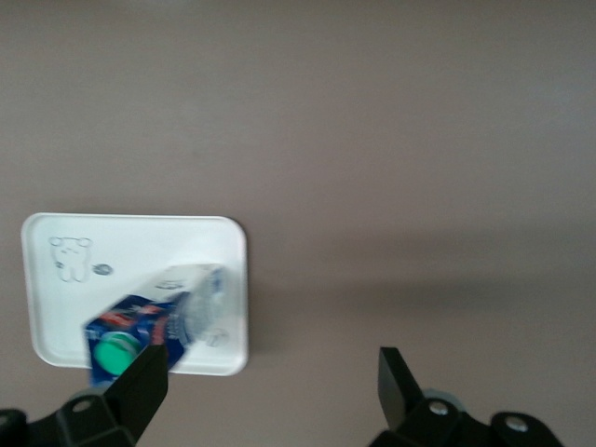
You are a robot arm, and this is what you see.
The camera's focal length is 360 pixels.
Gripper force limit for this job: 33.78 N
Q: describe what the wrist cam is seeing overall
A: A white rectangular tray with rounded corners and a small cartoon drawing lies on a plain grayish-brown surface, at the left of the view. A blue and white carton with a green cap is on the tray, sticking out over its near edge. The black gripper fingers show along the bottom of the frame.
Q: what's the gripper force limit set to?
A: 33.78 N
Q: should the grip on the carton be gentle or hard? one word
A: Gentle
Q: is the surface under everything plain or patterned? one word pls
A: Plain
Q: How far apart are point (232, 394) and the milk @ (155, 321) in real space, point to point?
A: It's about 24.9 centimeters.
